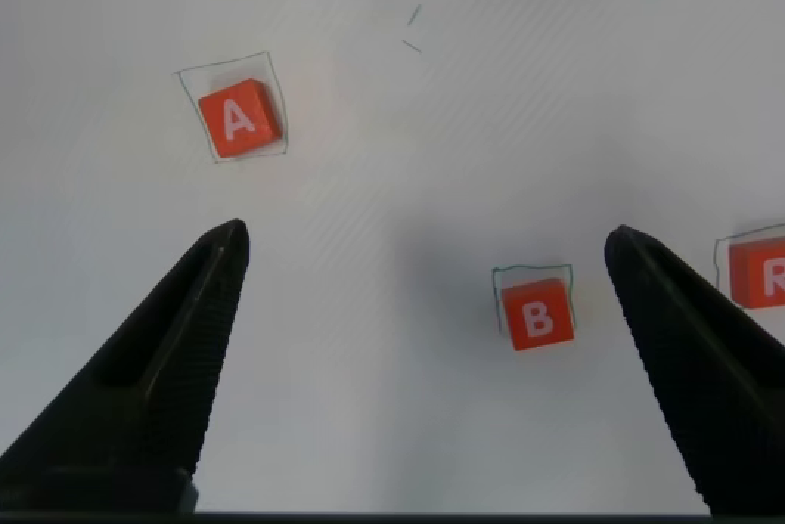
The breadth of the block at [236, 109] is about 33 millimeters.
